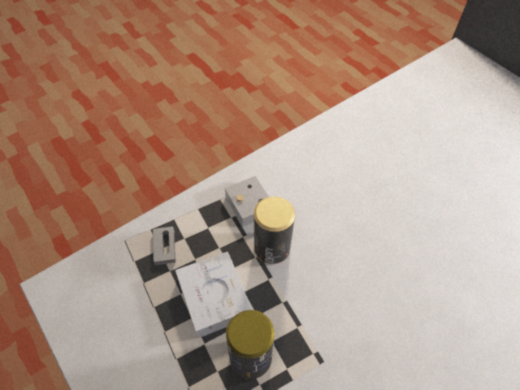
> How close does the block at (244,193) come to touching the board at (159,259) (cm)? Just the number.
11.6
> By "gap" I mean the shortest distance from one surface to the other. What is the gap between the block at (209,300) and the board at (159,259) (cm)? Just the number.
3.1
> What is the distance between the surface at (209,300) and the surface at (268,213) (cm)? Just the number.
17.1
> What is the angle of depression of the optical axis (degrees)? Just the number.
55
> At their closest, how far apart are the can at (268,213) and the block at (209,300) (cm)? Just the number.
4.8
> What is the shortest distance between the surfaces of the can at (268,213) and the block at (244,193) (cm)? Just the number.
3.2
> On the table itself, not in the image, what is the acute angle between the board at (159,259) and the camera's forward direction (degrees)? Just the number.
10
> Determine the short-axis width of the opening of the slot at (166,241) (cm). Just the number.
1.2
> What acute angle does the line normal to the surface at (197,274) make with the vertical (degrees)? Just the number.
0
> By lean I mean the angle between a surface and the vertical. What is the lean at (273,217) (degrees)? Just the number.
90
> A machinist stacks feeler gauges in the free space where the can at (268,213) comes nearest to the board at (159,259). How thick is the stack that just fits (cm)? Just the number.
14.0
